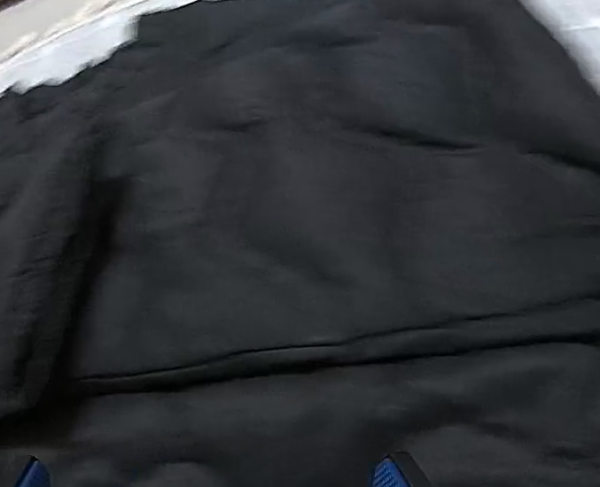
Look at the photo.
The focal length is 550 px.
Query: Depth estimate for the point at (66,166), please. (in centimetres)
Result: It's 24.5 cm away.
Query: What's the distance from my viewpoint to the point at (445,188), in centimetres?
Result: Looks like 19.9 cm.
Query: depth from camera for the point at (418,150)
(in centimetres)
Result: Estimated at 21.3 cm.
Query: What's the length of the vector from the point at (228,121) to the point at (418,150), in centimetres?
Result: The distance is about 9.5 cm.
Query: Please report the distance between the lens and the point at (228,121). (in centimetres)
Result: The camera is 25.8 cm from the point at (228,121).
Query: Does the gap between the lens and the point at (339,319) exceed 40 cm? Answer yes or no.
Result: No.
